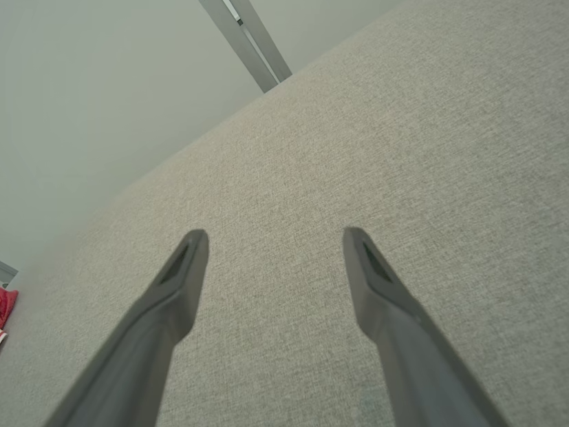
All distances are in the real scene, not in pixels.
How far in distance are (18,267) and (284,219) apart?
1155 mm

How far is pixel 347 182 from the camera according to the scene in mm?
239

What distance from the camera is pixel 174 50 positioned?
26.94 inches

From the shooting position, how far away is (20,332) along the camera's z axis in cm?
38.6

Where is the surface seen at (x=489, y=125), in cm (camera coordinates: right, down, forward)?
(12.3, -5.2, 20.8)

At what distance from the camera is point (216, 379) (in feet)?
0.666

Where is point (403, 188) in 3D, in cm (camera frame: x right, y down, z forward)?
(7.3, -1.5, 21.2)

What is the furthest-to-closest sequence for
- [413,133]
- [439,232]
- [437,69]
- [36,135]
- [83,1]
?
[36,135] → [83,1] → [437,69] → [413,133] → [439,232]

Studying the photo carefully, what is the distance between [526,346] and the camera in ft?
0.460

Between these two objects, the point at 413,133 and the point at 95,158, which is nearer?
the point at 413,133

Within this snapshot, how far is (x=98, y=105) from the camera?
0.732 meters

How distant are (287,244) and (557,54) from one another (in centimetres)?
20.8

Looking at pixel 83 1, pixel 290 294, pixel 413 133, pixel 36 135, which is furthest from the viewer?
pixel 36 135

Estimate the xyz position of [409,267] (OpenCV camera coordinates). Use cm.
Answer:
(6.5, 2.8, 18.1)

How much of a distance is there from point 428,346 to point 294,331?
131mm

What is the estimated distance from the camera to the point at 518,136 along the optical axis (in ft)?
0.636

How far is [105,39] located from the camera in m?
0.652

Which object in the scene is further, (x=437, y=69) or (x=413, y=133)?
(x=437, y=69)

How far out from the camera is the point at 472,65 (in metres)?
0.248

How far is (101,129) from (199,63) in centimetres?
28.6

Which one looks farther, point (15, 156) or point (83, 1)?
point (15, 156)

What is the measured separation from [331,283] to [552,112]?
0.507ft

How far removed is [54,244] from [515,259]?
61.2cm
